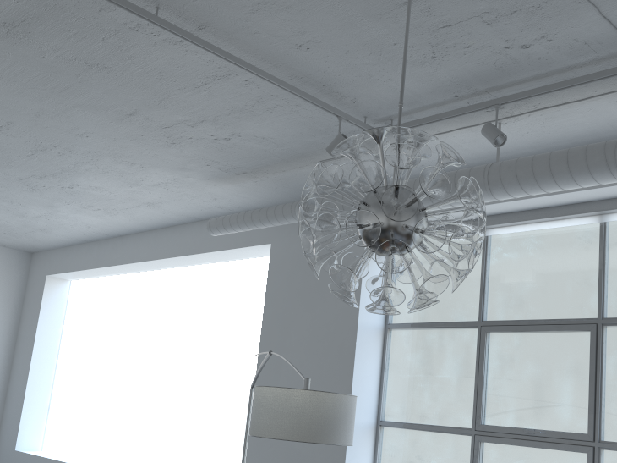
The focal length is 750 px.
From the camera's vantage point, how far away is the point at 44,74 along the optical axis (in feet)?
15.2

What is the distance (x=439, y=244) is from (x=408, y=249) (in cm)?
9

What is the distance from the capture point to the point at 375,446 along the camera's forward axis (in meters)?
5.81

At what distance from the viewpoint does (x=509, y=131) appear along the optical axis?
4.68m

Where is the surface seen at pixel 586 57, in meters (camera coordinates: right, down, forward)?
(1.37, -0.86, 3.70)

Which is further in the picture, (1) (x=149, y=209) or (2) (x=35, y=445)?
(2) (x=35, y=445)

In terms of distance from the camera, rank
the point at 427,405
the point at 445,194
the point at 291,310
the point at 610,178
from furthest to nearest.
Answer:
the point at 427,405
the point at 291,310
the point at 610,178
the point at 445,194

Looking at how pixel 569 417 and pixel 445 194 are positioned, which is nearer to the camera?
pixel 445 194

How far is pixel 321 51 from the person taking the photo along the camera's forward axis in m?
3.94

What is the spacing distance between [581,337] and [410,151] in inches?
694

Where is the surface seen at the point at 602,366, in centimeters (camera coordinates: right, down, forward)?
(186, 85, 468)

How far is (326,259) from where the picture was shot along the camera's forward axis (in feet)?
7.19

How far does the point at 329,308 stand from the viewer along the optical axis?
6.09 m

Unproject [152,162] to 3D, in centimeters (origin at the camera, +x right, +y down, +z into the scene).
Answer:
(-124, -55, 605)

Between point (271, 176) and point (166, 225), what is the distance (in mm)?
2411

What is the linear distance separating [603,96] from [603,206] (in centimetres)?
99

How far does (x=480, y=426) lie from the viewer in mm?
5177

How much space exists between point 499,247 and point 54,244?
1096cm

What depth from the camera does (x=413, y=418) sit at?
15128 millimetres

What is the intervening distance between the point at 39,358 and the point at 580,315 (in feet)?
43.7

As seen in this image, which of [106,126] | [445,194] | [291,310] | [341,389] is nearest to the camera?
[445,194]

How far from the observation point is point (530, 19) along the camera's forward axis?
343 centimetres

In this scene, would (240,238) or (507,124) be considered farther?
(240,238)
